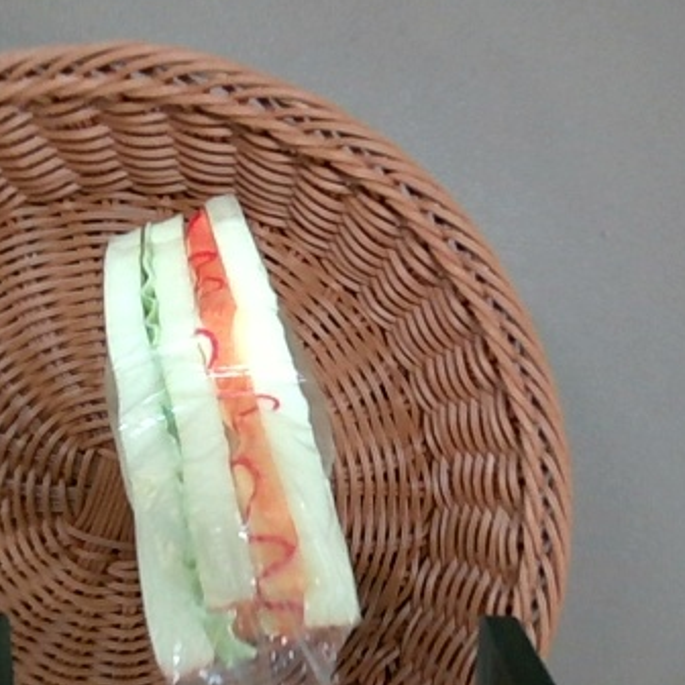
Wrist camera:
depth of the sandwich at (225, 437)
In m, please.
0.207
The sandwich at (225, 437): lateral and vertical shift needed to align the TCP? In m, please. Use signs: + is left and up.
(0.010, 0.028)
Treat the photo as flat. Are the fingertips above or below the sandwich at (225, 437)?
below
